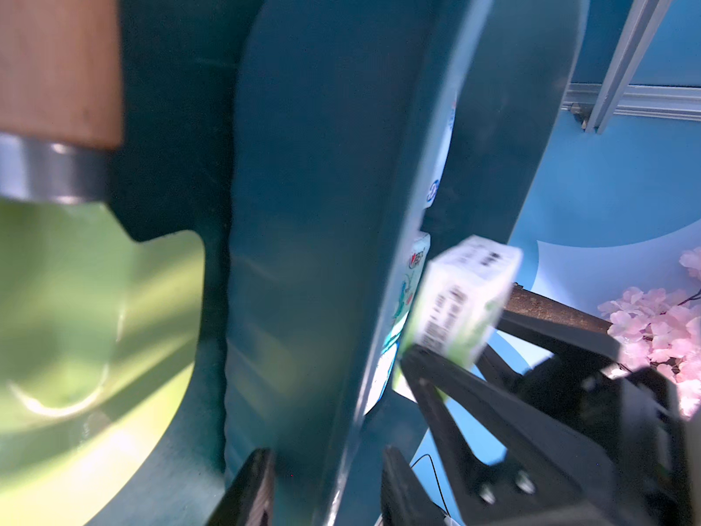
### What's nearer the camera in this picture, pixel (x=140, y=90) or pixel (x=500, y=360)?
Pixel (x=140, y=90), it seems.

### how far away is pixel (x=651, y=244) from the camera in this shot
It's 61.8cm away.

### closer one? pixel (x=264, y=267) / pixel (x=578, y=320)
Pixel (x=264, y=267).

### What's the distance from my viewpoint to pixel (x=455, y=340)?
Pixel (x=455, y=340) sits about 13.3cm away.

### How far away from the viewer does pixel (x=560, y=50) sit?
12.8cm from the camera.

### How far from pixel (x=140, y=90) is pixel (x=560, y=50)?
Roughly 15.1cm.

